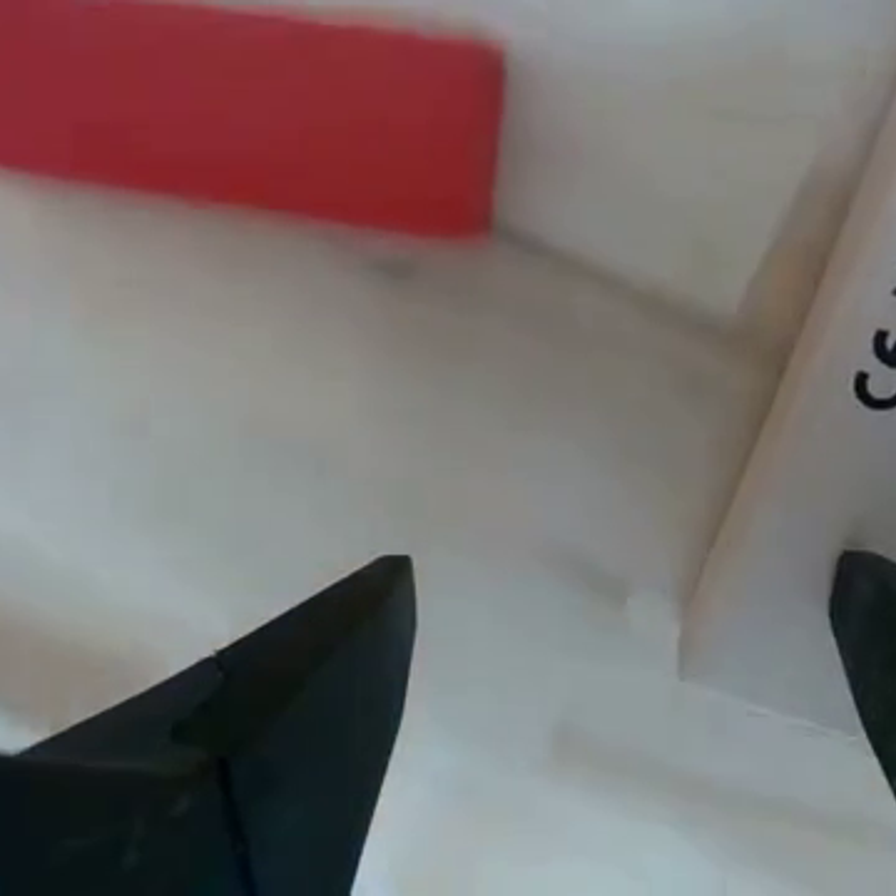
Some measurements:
What is the remaining forward travel for the fingers to reach the red block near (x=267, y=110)? Answer: 6 millimetres
To line the tool tip up with the red block, do you move up or down in the image? Answer: up
Where does the red block sit, left or right, with respect to the gripper? Answer: left
